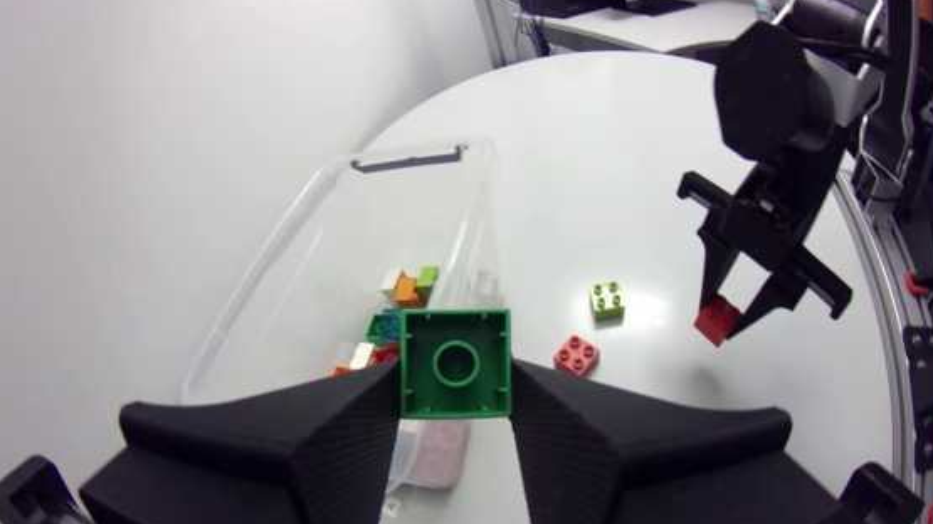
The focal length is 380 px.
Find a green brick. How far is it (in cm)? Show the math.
Pixel: (454, 340)
Opposite edges: (455, 311), (455, 417)
Apparent size = 417 - 311 = 106 px
Physical size ≈ 3.0 cm
Depth = focal length * physical size / apparent size = 380 * 3.0 / 106 = 10.8 cm
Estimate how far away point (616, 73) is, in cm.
71.8
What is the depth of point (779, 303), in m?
0.192
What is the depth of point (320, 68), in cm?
64.4
